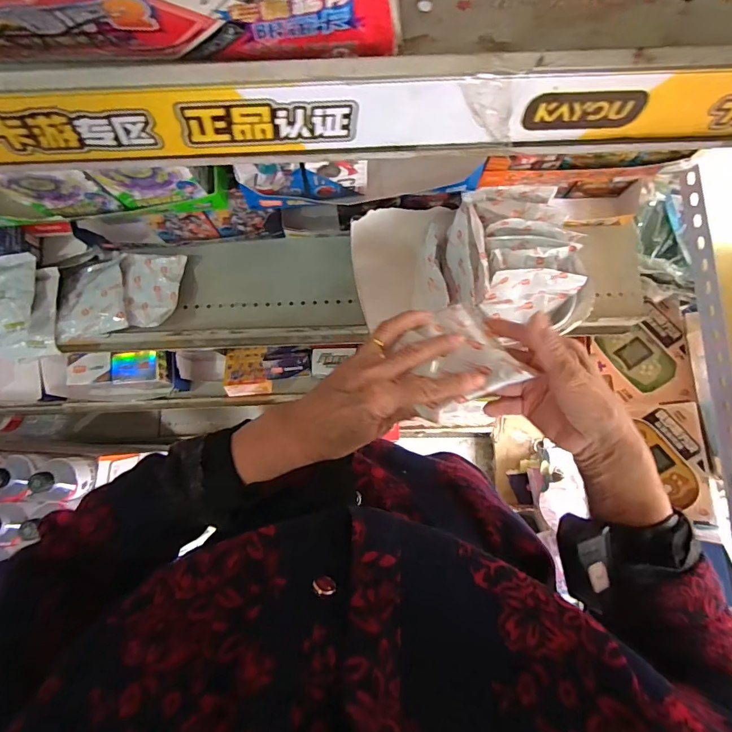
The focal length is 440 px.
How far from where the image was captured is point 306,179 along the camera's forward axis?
411 millimetres

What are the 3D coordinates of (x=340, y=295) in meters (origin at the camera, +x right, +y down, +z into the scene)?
(-0.031, -0.088, 0.542)

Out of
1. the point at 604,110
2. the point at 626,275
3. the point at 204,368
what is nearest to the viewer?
the point at 604,110

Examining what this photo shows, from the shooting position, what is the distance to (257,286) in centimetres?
54.2

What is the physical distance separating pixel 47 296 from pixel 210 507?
37.6 centimetres

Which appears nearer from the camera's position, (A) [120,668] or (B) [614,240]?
(A) [120,668]

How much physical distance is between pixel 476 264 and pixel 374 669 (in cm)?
35.1

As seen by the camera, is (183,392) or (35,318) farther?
(183,392)

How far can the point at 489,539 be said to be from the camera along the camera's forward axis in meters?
0.33

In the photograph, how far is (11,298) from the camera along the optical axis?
49.4cm

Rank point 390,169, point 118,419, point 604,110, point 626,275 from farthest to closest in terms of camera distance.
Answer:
1. point 118,419
2. point 626,275
3. point 390,169
4. point 604,110

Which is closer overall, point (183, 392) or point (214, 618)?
point (214, 618)

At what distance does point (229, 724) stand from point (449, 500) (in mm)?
218

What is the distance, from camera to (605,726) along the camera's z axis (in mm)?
185

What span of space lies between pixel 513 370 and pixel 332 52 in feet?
0.80

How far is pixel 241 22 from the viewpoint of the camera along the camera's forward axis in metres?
0.14

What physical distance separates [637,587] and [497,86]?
335 millimetres

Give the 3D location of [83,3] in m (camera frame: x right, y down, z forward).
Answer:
(-0.081, -0.104, 0.126)

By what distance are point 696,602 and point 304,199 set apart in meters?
0.46

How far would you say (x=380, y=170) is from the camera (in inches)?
17.80

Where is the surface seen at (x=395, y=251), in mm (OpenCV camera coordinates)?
(34, -134, 514)

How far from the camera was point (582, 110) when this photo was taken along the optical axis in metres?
0.17

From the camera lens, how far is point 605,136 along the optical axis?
183mm
